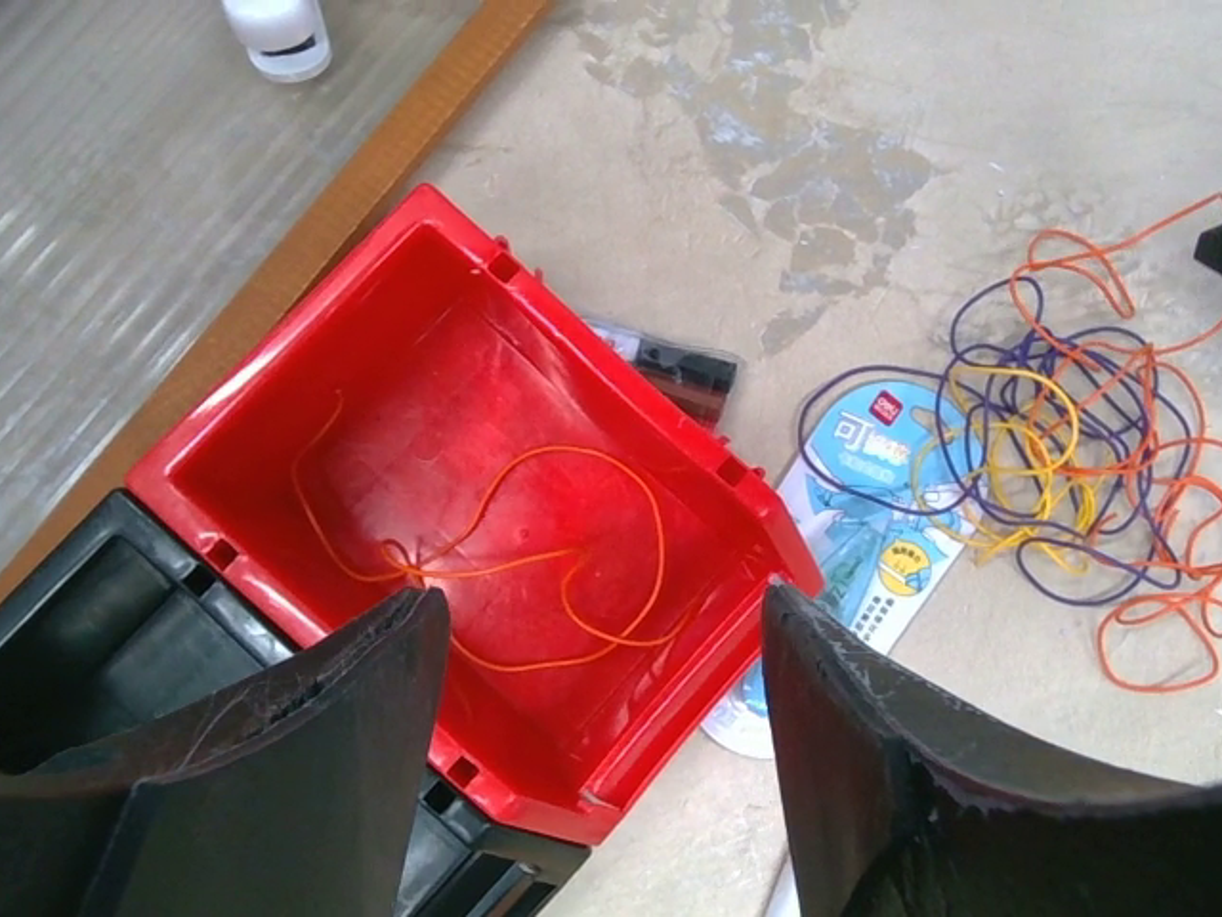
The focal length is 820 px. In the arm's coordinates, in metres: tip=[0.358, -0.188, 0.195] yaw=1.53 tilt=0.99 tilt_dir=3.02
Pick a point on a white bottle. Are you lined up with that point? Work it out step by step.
White bottle: pixel (285, 48)
Where the gripper would land, going straight down: (566, 600)
Error right in the picture ~ -0.106 m
Error up in the picture ~ 0.194 m
Picture right, in the arm's axes = (cos(yaw), sin(yaw)) = (cos(1.53), sin(1.53)) = (0.041, 0.999)
Picture up, in the arm's axes = (-sin(yaw), cos(yaw)) = (-0.999, 0.041)
Move = error right * picture right + error up * picture up = -0.106 * (0.041, 0.999) + 0.194 * (-0.999, 0.041) = (-0.198, -0.098) m
Target = tip + move = (0.358, -0.188) + (-0.198, -0.098) = (0.160, -0.286) m
Distance to move = sqrt((-0.198)**2 + (-0.098)**2) = 0.221 m
Lined up (within 0.02 m)? 0.221 >= 0.02, so no
